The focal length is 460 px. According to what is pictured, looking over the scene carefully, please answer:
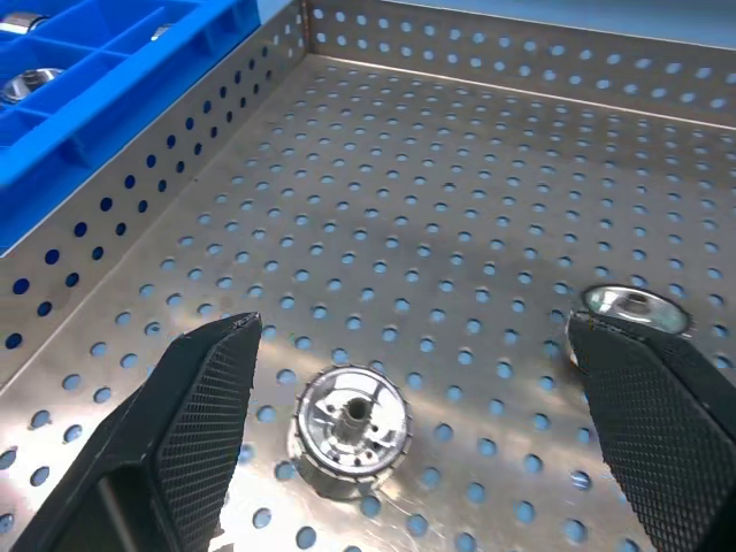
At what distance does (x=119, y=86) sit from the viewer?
0.716ft

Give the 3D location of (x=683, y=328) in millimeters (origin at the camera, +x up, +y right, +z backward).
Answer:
(-24, 142, -198)

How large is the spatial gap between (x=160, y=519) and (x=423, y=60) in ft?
1.097

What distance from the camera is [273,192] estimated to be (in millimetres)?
268

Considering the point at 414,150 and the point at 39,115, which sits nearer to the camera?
the point at 39,115

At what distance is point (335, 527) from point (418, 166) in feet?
0.657

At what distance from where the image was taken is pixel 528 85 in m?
0.317

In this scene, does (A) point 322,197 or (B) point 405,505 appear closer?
(B) point 405,505

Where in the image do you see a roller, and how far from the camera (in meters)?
[351,419], 0.162 meters

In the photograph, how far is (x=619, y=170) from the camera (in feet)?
0.895

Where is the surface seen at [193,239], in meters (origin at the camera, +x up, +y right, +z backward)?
(0.019, -0.089, -0.244)

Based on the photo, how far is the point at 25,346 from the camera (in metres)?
0.195

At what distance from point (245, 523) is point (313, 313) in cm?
9.1

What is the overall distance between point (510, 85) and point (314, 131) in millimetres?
143

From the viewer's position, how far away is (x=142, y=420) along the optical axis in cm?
6.2

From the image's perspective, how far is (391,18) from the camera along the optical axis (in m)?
0.313

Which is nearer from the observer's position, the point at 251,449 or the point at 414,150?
the point at 251,449

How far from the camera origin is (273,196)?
26.6 cm
